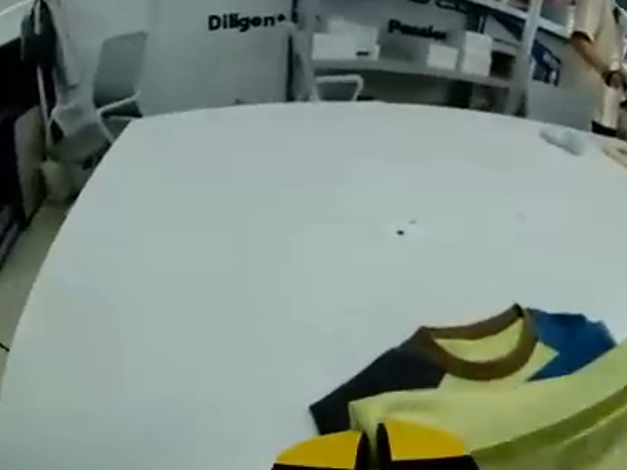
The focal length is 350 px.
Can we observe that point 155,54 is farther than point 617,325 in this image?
Yes

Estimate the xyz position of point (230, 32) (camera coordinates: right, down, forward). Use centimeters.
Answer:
(-59.7, -136.6, 207.2)

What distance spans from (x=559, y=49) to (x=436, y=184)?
10.690 ft

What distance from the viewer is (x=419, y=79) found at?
2.436m

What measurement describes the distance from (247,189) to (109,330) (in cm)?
28.4

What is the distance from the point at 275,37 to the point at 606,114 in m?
2.038

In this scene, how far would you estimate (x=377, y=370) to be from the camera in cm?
27.2

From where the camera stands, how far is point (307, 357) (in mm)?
288

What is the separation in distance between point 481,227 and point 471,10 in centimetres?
277.6

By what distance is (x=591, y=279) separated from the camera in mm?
373

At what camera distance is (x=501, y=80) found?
6.603ft

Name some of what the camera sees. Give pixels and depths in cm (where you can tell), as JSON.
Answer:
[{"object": "garment", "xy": [522, 410]}, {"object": "white table", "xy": [240, 252], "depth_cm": 39.8}]

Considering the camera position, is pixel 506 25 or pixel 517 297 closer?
pixel 517 297

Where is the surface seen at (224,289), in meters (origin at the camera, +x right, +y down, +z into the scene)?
(-0.092, 0.053, 0.350)

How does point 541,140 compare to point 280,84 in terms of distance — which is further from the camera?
point 280,84

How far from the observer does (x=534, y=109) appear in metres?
1.083

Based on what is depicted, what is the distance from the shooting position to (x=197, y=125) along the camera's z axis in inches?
29.19

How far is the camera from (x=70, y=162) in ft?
4.733
